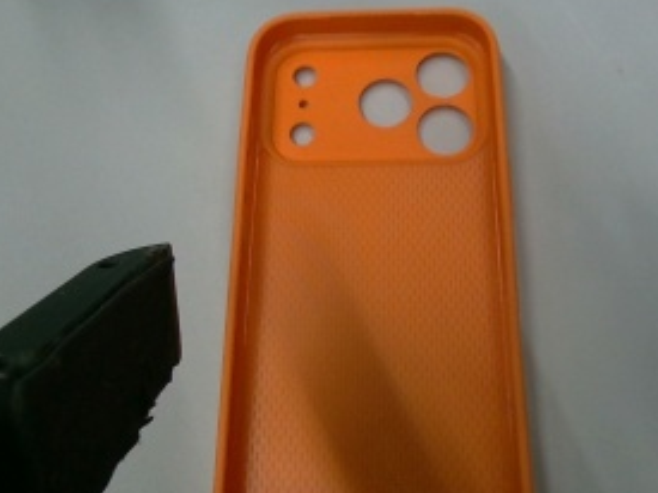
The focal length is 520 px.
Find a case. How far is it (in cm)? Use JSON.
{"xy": [381, 295], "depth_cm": 14.5}
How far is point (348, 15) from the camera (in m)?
0.165
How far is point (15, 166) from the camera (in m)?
0.164
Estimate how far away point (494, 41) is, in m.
0.160
